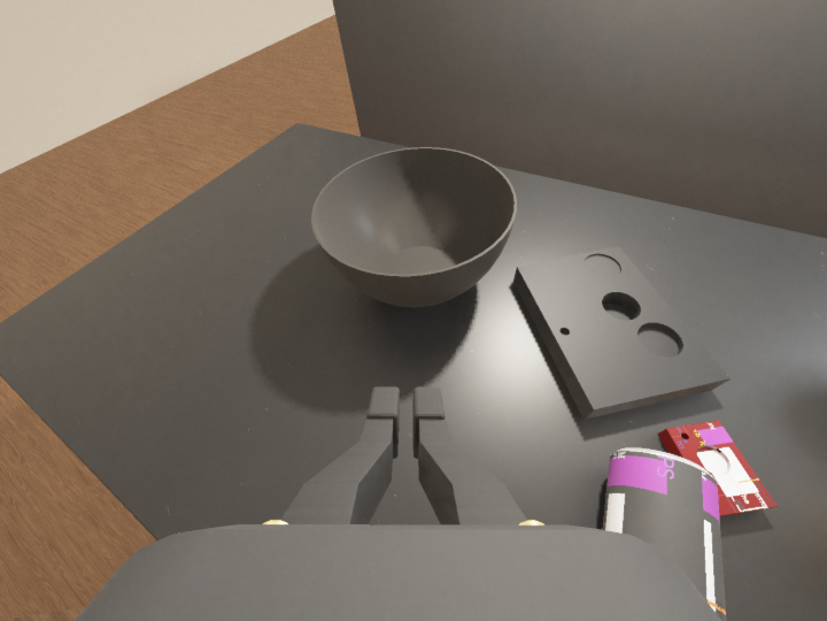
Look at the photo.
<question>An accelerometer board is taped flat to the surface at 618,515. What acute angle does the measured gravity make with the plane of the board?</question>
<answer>about 22 deg</answer>
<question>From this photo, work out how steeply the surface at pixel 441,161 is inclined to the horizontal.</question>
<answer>about 84 deg</answer>
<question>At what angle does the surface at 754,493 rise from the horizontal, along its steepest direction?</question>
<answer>about 0 deg</answer>
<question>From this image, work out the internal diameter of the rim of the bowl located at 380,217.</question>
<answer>about 24cm</answer>
